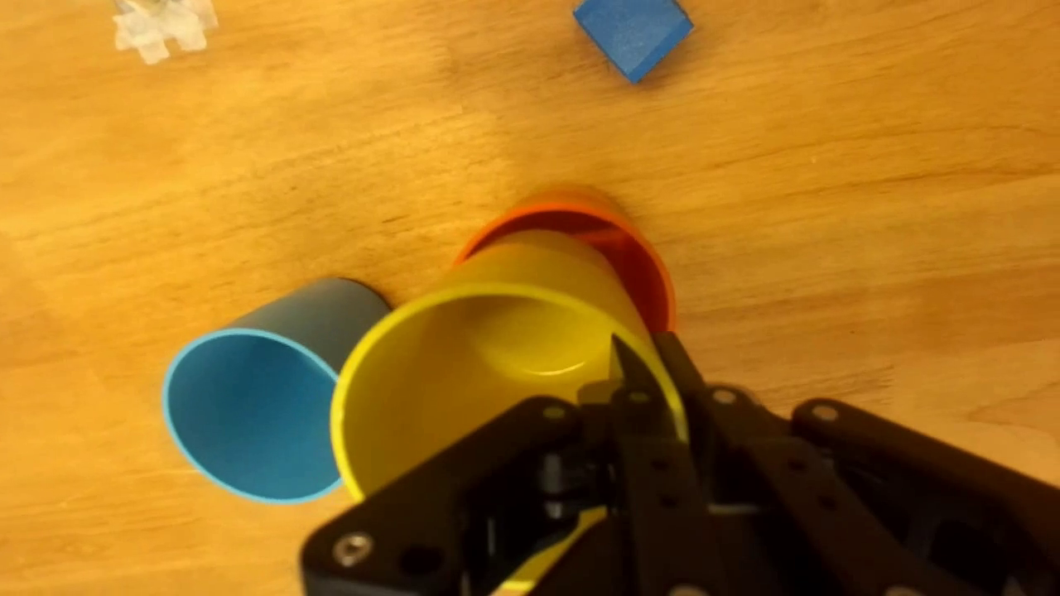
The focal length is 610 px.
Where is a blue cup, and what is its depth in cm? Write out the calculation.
Pixel: (252, 375)
Endpoints: (234, 492), (292, 293)
Size in pixels = √((292 - 234)² + (492 - 293)²) = 207 px
True size ≈ 8.3 cm
Distance = focal length × true size / size in pixels = 610 × 8.3 / 207 = 24.5 cm
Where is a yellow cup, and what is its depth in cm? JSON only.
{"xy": [498, 340], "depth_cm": 21.0}
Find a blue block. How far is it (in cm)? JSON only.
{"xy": [638, 27], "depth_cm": 21.5}
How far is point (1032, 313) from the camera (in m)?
0.27
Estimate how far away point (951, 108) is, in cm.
24.3
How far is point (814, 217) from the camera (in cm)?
26.5
